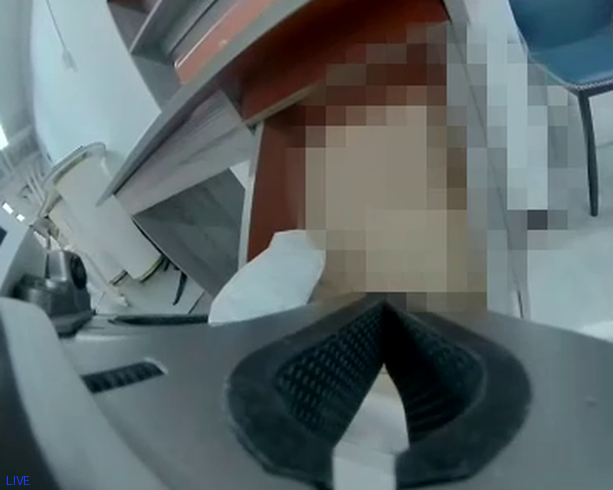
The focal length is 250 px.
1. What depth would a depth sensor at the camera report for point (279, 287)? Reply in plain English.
The camera is separated from point (279, 287) by 15.9 cm.
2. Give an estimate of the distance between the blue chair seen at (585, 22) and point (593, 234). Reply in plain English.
The 3D distance between the blue chair seen at (585, 22) and point (593, 234) comes to 72.7 cm.
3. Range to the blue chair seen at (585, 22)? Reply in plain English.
The blue chair seen at (585, 22) has a depth from the camera of 25.7 cm.
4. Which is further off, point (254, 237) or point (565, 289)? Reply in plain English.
Comparing how far point (254, 237) and point (565, 289) are from the camera, the farther is point (565, 289).
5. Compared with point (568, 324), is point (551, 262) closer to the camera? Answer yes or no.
no
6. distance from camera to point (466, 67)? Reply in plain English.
The depth at point (466, 67) is 10.2 cm.
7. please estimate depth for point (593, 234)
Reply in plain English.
Point (593, 234) appears at a camera distance of 43.3 cm.
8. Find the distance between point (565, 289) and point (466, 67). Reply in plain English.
As the crow flies, point (565, 289) to point (466, 67) is 70.1 cm.
